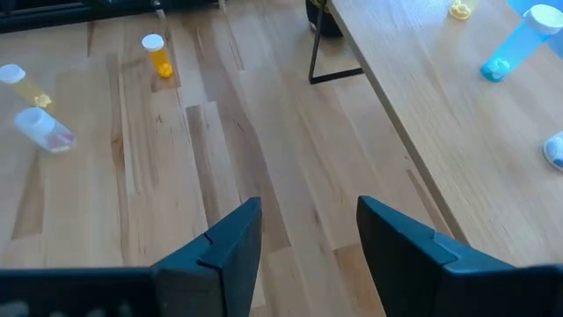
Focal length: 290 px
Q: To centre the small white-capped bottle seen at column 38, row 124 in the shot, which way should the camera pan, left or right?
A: Left.
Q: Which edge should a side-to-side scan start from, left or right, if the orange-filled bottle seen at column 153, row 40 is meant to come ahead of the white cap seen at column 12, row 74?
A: Right.
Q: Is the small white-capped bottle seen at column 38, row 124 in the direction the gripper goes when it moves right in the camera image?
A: No.
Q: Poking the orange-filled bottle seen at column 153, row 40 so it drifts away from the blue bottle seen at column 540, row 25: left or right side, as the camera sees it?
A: Right.
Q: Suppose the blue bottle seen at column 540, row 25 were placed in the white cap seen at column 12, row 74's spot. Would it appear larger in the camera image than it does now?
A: No.
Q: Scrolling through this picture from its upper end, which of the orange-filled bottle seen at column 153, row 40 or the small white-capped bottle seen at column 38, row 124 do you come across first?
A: The orange-filled bottle.
